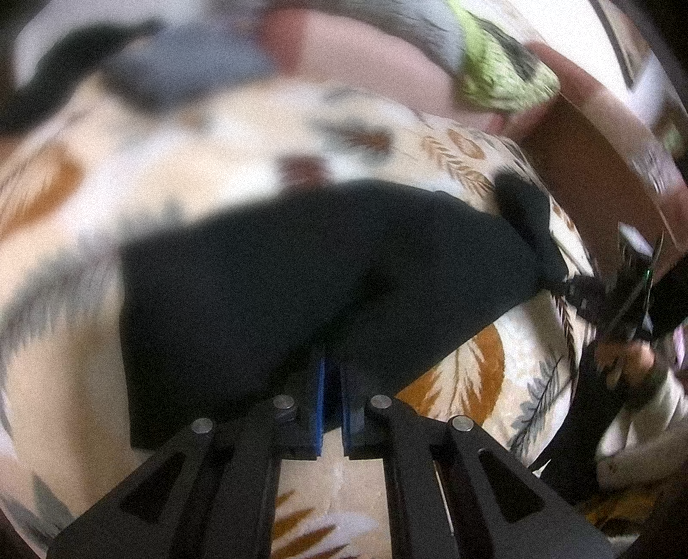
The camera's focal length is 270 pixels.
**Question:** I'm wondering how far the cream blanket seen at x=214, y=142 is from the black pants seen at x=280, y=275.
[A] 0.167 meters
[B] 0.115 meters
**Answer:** A

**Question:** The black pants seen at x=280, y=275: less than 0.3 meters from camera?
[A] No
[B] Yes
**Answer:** B

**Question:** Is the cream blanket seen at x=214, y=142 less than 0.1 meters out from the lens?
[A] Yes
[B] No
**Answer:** B

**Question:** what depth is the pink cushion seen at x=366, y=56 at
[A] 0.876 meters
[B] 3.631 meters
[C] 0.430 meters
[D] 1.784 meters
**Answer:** C

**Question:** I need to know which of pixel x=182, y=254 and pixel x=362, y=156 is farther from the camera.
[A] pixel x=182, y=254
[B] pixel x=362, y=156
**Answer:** B

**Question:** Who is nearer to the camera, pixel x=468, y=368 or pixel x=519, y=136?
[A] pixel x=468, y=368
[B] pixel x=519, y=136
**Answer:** A

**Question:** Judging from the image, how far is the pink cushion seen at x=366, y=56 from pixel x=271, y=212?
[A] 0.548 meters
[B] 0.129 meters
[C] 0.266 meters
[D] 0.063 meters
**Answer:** A

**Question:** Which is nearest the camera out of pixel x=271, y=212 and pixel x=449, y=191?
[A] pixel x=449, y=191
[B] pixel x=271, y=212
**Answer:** B

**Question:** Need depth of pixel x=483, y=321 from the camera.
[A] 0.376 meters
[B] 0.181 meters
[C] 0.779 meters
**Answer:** B

